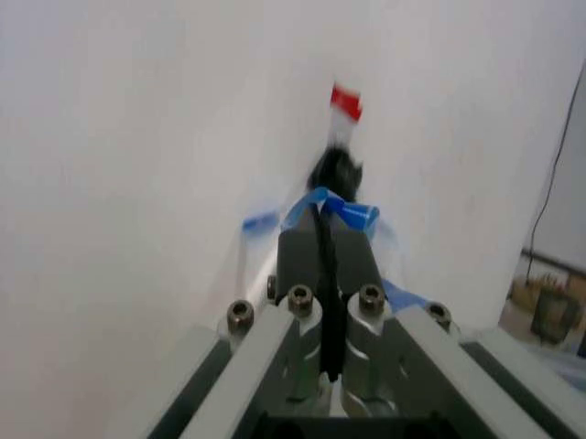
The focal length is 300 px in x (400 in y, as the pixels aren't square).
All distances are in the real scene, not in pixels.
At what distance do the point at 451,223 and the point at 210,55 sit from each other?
512 mm

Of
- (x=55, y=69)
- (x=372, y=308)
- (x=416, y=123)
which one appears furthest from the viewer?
(x=416, y=123)

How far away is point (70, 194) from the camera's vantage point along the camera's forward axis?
0.394 metres

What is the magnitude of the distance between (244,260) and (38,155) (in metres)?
0.289

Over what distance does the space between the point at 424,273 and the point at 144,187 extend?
20.80 inches

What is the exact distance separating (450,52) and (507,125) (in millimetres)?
187

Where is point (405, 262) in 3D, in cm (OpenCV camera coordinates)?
(22.4, 6.1, 58.7)

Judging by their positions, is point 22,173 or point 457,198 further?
point 457,198

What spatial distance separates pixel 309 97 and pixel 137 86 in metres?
0.244

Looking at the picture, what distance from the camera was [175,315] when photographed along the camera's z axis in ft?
1.534

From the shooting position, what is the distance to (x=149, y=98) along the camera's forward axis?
0.401 meters

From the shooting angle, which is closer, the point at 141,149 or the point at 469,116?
the point at 141,149

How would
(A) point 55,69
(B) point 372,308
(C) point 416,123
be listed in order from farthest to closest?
(C) point 416,123, (A) point 55,69, (B) point 372,308

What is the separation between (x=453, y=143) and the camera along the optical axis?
0.566 m

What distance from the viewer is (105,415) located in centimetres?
45.9

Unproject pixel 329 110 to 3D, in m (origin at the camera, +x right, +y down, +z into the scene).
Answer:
(0.061, -0.135, 0.480)

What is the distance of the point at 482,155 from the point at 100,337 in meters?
0.724

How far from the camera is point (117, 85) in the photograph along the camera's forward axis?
1.271 feet

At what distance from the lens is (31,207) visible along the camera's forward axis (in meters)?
0.384

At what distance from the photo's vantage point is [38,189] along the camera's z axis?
383 millimetres

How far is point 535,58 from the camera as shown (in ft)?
1.918

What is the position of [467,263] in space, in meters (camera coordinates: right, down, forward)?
(0.379, 0.068, 0.639)
